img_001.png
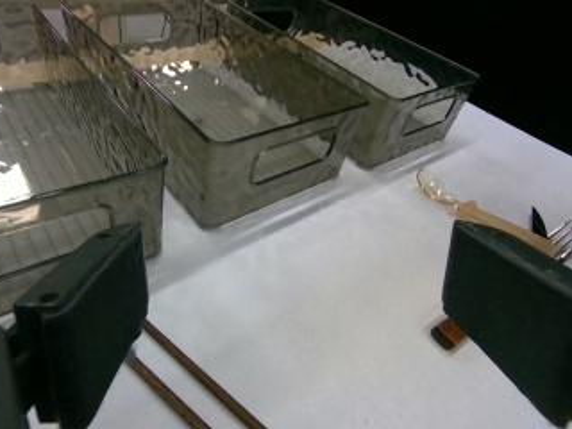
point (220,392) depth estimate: 7.7 in
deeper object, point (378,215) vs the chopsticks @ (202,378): point (378,215)
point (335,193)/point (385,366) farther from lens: point (335,193)
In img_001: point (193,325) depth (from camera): 8.7 in
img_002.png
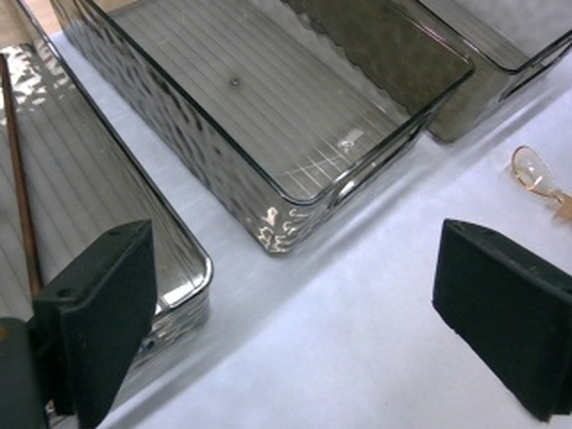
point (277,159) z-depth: 10.8 in
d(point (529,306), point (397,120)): 9.9 in
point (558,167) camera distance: 12.3 in
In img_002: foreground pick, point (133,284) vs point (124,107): point (133,284)
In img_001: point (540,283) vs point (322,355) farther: point (322,355)
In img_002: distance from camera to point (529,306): 2.9 in
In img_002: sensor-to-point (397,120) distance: 12.0 in
